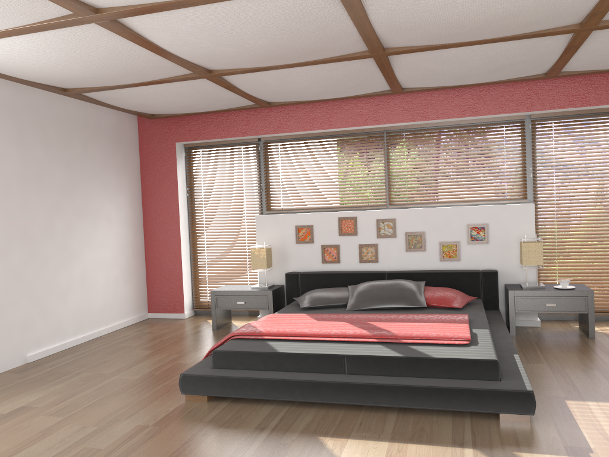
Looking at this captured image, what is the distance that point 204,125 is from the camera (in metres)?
6.14

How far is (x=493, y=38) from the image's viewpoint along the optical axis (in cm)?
366

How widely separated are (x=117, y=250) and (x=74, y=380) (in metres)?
2.09

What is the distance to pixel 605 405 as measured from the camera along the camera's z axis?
3.13 meters

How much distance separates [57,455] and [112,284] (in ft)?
10.5

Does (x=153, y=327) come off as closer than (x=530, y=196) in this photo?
No

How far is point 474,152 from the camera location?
551cm

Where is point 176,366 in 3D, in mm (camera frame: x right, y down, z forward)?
(-1045, 1132, 4319)

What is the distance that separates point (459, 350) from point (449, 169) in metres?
2.76

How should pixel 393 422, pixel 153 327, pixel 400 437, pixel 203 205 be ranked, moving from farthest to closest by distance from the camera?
1. pixel 203 205
2. pixel 153 327
3. pixel 393 422
4. pixel 400 437

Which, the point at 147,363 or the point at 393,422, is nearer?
the point at 393,422

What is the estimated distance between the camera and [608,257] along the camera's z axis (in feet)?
17.1

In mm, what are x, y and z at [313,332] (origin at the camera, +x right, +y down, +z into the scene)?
(66, 748, 3778)

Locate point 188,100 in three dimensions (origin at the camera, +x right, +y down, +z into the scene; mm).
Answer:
(-1105, -1218, 5010)

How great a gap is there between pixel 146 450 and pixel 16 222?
272 cm

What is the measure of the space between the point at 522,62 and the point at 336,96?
5.74 ft

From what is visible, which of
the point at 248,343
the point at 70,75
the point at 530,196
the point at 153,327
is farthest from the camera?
the point at 153,327

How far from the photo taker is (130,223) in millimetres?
6176

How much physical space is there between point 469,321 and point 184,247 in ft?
11.7

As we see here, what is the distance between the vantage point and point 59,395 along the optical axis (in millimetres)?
3740

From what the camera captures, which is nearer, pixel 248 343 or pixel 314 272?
pixel 248 343

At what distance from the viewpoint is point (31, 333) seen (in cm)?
470

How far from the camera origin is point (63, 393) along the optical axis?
379 centimetres
